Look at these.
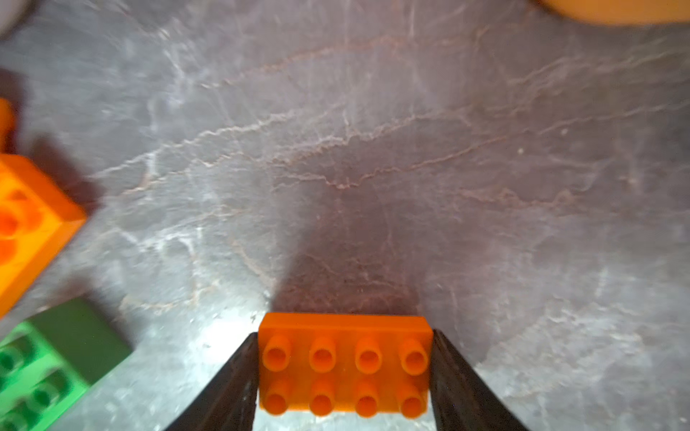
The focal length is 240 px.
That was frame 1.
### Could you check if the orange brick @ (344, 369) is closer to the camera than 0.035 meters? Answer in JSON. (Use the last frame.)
{"answer": false}

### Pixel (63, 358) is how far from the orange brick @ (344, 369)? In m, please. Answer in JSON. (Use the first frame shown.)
{"answer_m": 0.100}

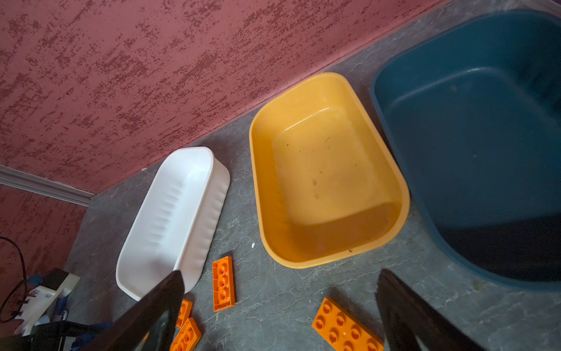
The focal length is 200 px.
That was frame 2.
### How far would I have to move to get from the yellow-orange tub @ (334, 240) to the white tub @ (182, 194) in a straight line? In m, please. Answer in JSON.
{"answer_m": 0.346}

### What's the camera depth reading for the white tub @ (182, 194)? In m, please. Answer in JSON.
{"answer_m": 0.444}

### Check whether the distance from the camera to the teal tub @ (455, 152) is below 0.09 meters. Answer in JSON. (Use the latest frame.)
{"answer": false}

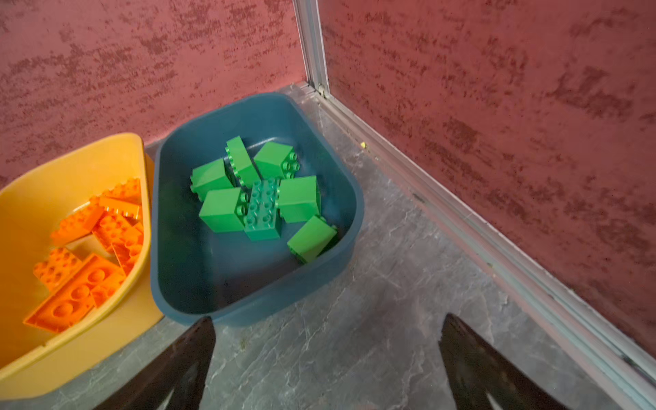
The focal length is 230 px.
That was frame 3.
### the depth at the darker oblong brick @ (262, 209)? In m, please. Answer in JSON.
{"answer_m": 0.240}

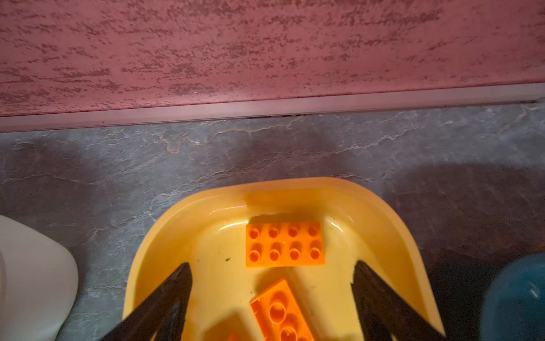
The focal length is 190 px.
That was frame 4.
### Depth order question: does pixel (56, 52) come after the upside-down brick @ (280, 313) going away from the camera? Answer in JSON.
{"answer": true}

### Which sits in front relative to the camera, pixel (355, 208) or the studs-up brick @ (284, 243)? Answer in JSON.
{"answer": "pixel (355, 208)"}

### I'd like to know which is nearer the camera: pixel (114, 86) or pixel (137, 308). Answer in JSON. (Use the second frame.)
{"answer": "pixel (137, 308)"}

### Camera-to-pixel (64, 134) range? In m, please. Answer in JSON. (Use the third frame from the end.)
{"answer_m": 0.485}

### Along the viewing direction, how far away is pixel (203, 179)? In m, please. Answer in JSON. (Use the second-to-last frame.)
{"answer_m": 0.264}

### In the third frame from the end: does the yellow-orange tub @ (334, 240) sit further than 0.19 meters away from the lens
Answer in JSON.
{"answer": true}

